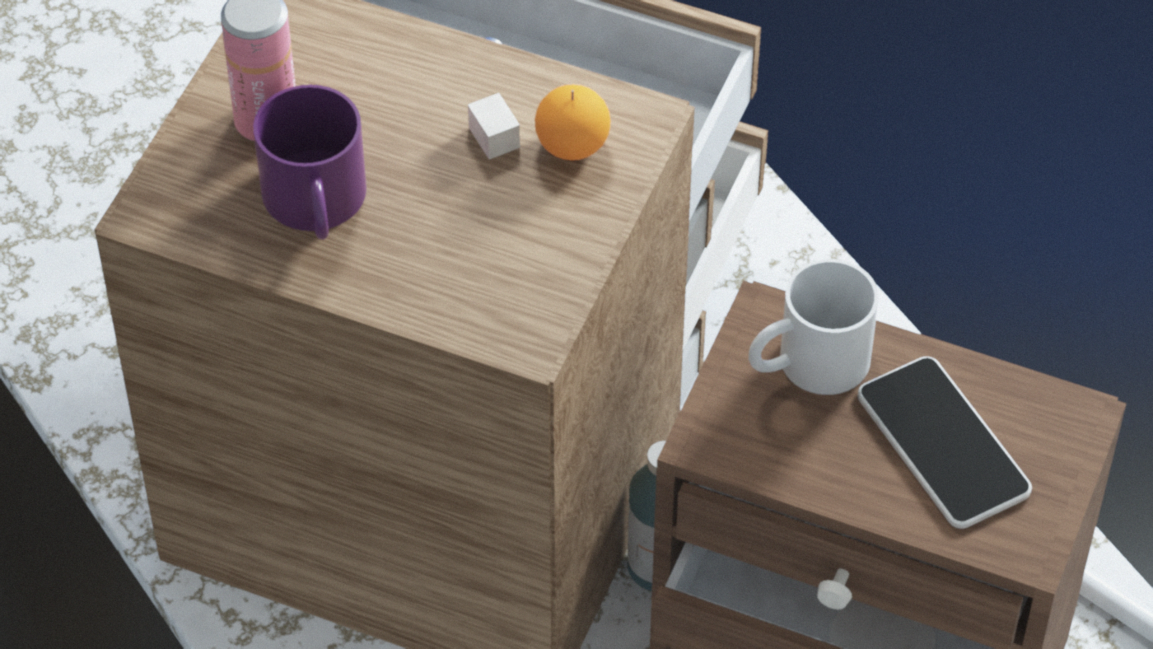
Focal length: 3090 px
Camera distance of pixel (874, 420) in centimeters? Answer in a sentence.
In this image, the depth of pixel (874, 420) is roughly 250 centimeters.
distance camera the phone at (944, 442)
Answer in centimeters. Answer in a sentence.
The depth of the phone at (944, 442) is 248 centimeters.
Please give distance of the phone at (944, 442) from the block at (493, 126). Answer in centimeters. Answer in a sentence.
From the phone at (944, 442) to the block at (493, 126) it is 44 centimeters.
What's the z-distance of the mug at (310, 157) from the camera in centimeters? Answer in a sentence.
The distance from the camera to the mug at (310, 157) is 252 centimeters.
How far is the block at (493, 126) from me, looking through this camera in centimeters? Answer in a sentence.
The block at (493, 126) appears at a camera distance of 250 centimeters.
